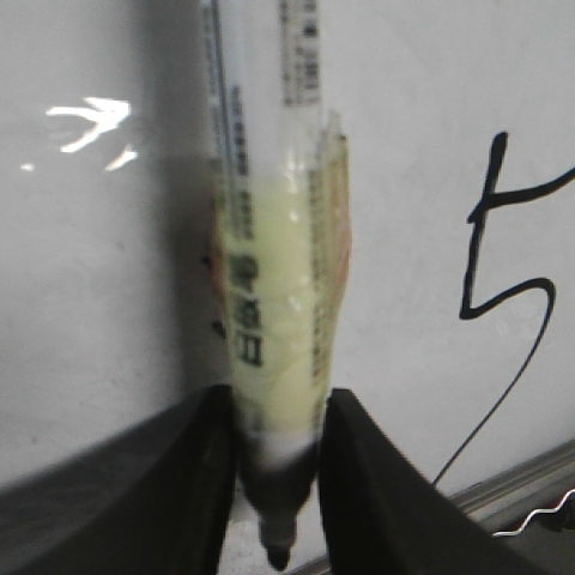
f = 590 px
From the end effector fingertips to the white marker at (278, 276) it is 52 millimetres.
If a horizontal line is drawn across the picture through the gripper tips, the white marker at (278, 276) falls above it.
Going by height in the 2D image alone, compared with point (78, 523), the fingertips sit higher.
